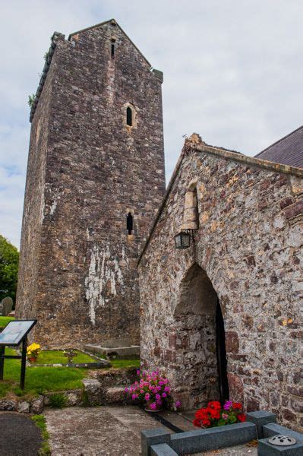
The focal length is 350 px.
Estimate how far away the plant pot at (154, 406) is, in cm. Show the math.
Endpoints: (144, 407), (162, 408)
Real size ≈ 33.4 cm
Size in the image = sqrt((162 - 144)^2 + (408 - 407)^2) = 18 px
Depth = focal length * real size / size in the image = 350 * 33.4 / 18 = 649.4 cm
